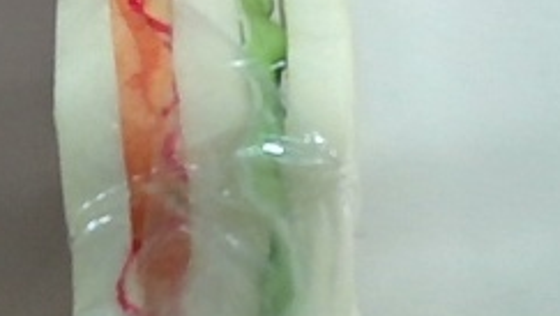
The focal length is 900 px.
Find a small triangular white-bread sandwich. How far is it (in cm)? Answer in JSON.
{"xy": [203, 70], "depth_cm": 12.6}
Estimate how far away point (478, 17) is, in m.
0.270
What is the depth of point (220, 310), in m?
0.112
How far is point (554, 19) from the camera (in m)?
0.267
